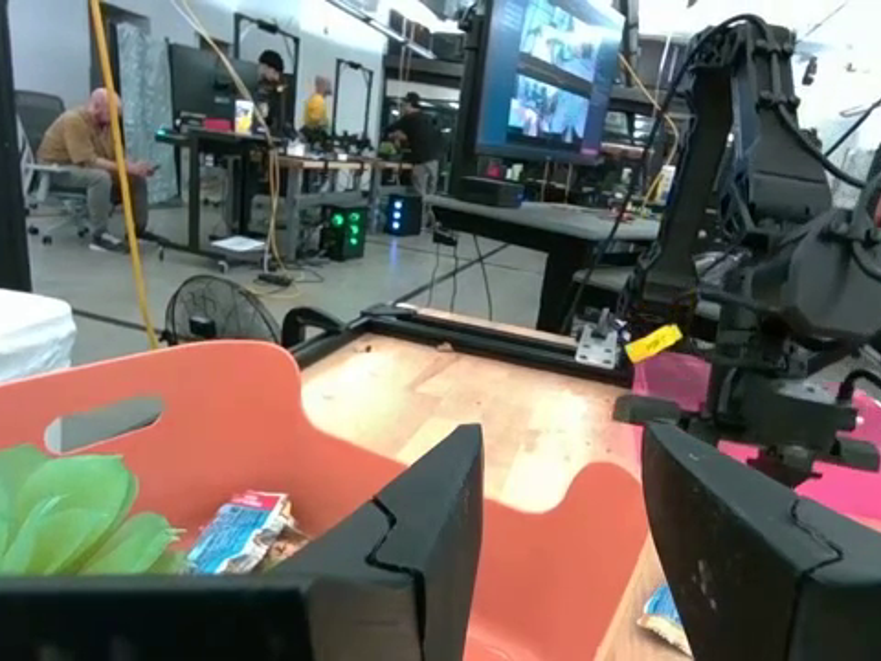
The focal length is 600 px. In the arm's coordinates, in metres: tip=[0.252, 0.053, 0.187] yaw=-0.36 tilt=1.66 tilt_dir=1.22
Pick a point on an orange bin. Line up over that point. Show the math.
Orange bin: at (153, 414)
Going straight down, the gripper lands: below the picture
Offset right in the picture ≈ -0.200 m
Offset up in the picture ≈ 0.221 m
Picture right, in the arm's axes = (cos(yaw), sin(yaw)) = (cos(-0.36), sin(-0.36)) = (0.936, -0.352)
Picture up, in the arm's axes = (-sin(yaw), cos(yaw)) = (0.352, 0.936)
Move = offset right × picture right + offset up × picture up = -0.200 × (0.936, -0.352) + 0.221 × (0.352, 0.936) = (-0.109, 0.277) m
New position = tip + move = (0.252, 0.053) + (-0.109, 0.277) = (0.143, 0.330) m
Distance to move = √((-0.109)² + 0.277²) = 0.298 m
Lined up to begin with (within 0.02 m)? 0.298 ≥ 0.02, so no
